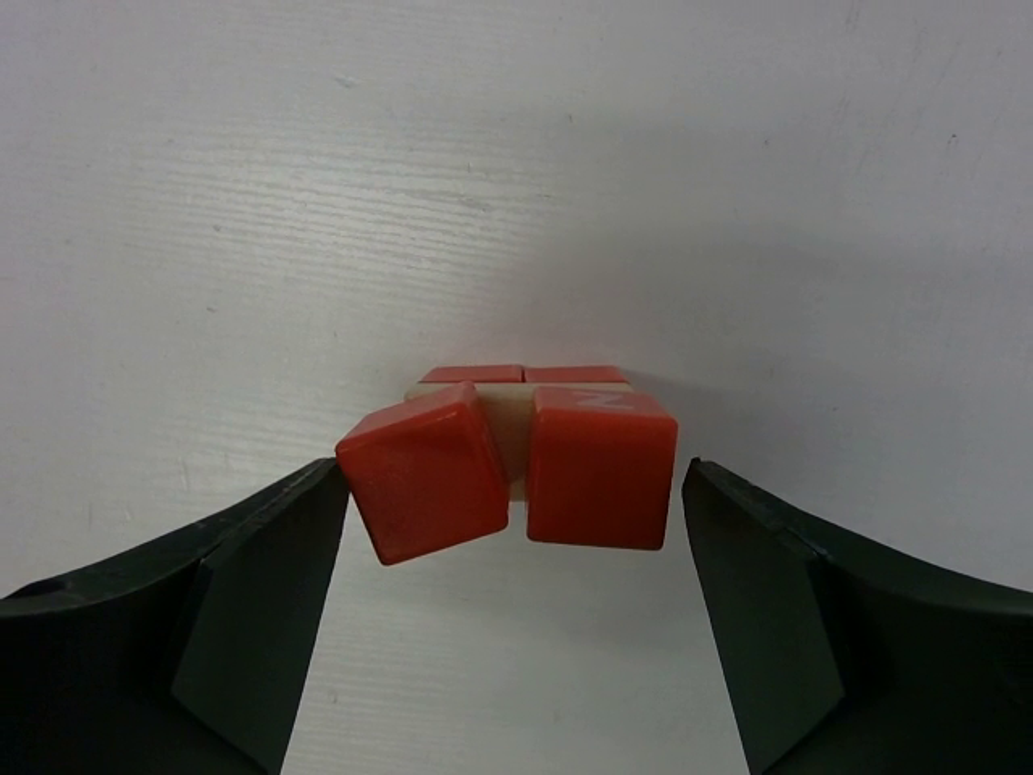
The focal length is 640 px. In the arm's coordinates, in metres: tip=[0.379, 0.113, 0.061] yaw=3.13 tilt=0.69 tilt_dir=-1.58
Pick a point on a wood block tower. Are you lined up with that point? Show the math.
Wood block tower: at (517, 444)
Spot straight below the gripper: (510, 473)
Offset right in the image ≈ 0.002 m
Offset up in the image ≈ 0.009 m
Image right, in the arm's axes = (cos(yaw), sin(yaw)) = (cos(3.13), sin(3.13)) = (-1.000, 0.012)
Image up, in the arm's axes = (-sin(yaw), cos(yaw)) = (-0.012, -1.000)
Move = offset right × image right + offset up × image up = 0.002 × (-1.000, 0.012) + 0.009 × (-0.012, -1.000) = (-0.002, -0.009) m
Target = tip + move = (0.379, 0.113) + (-0.002, -0.009) = (0.377, 0.104) m
Length of the move = √((-0.002)² + (-0.009)²) = 0.009 m
Lined up (within 0.02 m)? 0.009 < 0.02, so yes
